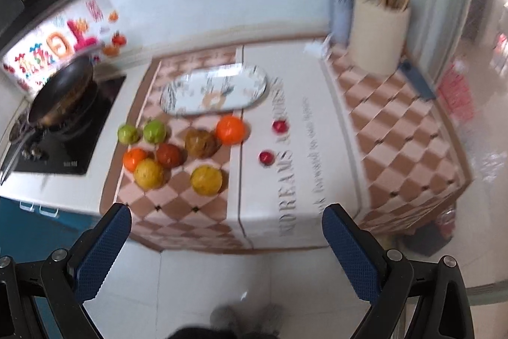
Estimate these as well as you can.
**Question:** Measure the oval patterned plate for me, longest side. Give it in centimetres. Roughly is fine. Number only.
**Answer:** 29

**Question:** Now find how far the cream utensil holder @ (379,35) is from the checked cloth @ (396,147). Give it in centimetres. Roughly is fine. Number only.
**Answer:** 25

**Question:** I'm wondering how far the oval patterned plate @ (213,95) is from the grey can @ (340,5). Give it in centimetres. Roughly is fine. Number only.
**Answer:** 43

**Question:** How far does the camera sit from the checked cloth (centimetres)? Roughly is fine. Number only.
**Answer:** 39

